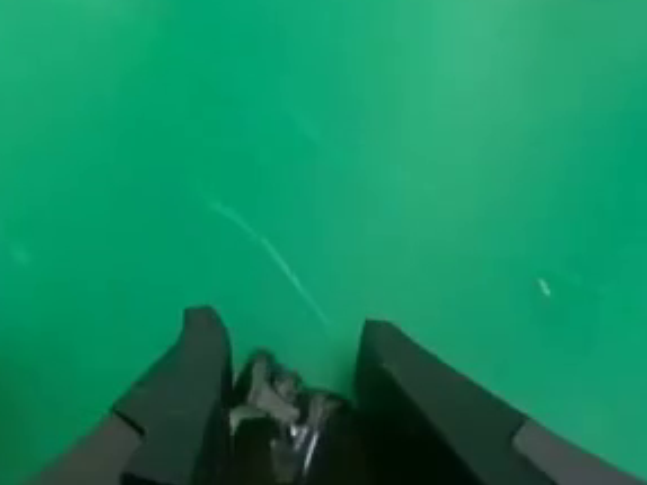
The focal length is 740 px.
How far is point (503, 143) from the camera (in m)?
0.12
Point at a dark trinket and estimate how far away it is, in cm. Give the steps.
Location: (287, 465)
Opposite edges: (233, 454), (364, 461)
Size in the image = sqrt((364 - 233)^2 + (461 - 454)^2) = 131 px
Actual size ≈ 1.6 cm
Distance from the camera = focal length * actual size / size in the image = 740 * 1.6 / 131 = 9.0 cm
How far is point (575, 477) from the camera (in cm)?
6.2
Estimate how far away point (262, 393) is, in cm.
9.1
